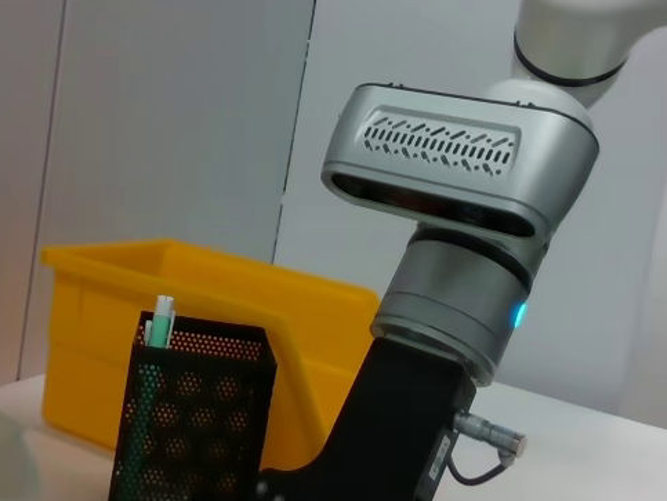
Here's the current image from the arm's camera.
Of pixel (257, 195) and pixel (463, 262), which one is farther from the camera?
Answer:
Pixel (257, 195) is farther.
Find which of pixel (330, 79) and pixel (136, 345) lies farther from the camera.
Answer:
Looks like pixel (330, 79).
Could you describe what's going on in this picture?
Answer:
A silver and black robot arm reaches down toward a white surface, with a small blue light glowing on its side. Near it stand a black mesh cup with a pen inside and an open yellow-orange plastic bin. Plain pale panels fill the background.
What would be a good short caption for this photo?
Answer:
Robot arm beside a desk organizer and bin
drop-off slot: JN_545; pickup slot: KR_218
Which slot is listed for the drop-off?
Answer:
The drop-off slot is JN_545.
In this image, which is closer: the pen holder at (188, 442) or pixel (297, 239)?
Answer:
Pretty sure it's the pen holder at (188, 442).
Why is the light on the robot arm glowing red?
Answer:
It's actually glowing blue.
